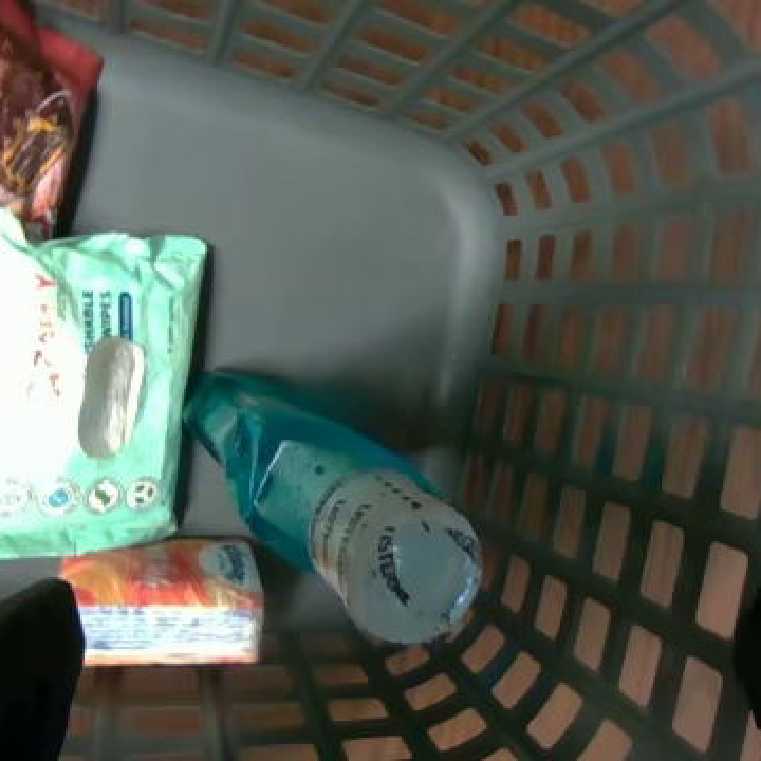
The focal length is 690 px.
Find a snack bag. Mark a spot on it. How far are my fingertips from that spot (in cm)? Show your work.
Where the fingertips would meet: at (399, 624), depth ≈ 9.5 cm
Snack bag: at (94, 294), depth ≈ 25.5 cm
Ahead = object depth - fingertip depth = 25.5 - 9.5 = 16.0 cm
Right of the fingertips ≈ -11.6 cm
Down from the fingertips ≈ -6.6 cm
Total distance = √(ahead² + right² + down²) = √(16.0² + (-11.6)² + (-6.6)²) = 20.8 cm
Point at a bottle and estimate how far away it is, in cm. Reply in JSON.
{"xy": [343, 508], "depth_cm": 15.9}
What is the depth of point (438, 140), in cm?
31.0
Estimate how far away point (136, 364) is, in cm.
26.4
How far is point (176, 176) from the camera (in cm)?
27.9
